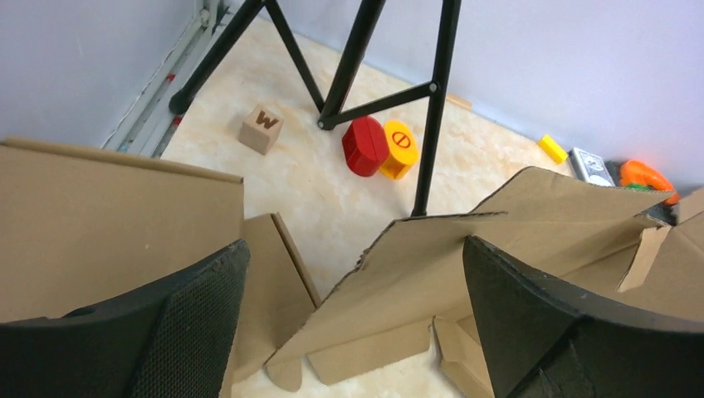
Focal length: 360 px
If the cardboard located at <568, 224> were picked up and set down at the yellow block located at <404, 155>, which way would it have moved across the image: left or right?
left

If someone dragged the yellow block located at <404, 155> to the cardboard located at <568, 224>, would that drag bring the object closer to the camera or farther from it?
closer

The yellow block located at <404, 155> doesn't move. Which direction in the frame, up or down, does the cardboard located at <568, 224> have to travel to reach it?
up

